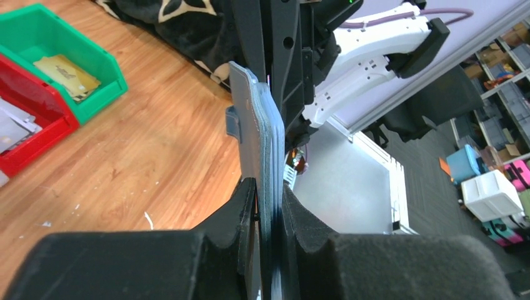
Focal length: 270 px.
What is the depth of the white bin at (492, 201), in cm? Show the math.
True span ≈ 55.4 cm
Edge pixels: (482, 174), (498, 218)
Span in the image = √((498 − 482)² + (218 − 174)²) = 47 px
Depth = focal length × true span / span in the image = 270 × 55.4 / 47 = 318.3 cm
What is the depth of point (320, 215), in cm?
68.8
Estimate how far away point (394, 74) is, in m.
0.50
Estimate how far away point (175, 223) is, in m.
0.48
